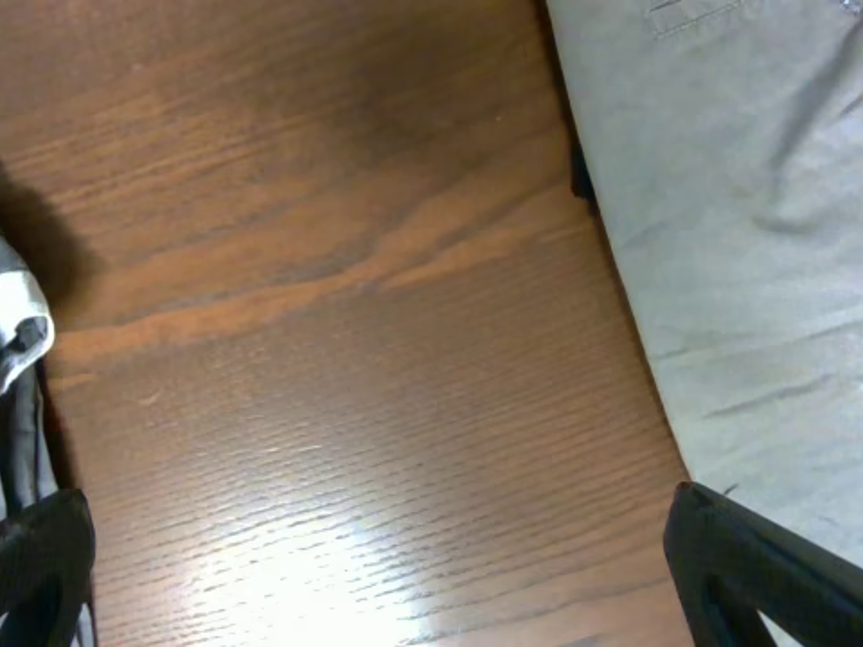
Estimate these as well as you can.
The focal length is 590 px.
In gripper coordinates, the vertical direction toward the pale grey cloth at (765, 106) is up.
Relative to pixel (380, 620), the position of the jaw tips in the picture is higher.
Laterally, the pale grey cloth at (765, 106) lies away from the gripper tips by 15.2cm right.
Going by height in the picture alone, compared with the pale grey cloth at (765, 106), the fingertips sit lower.
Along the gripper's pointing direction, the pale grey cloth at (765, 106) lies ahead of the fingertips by 17.1cm.
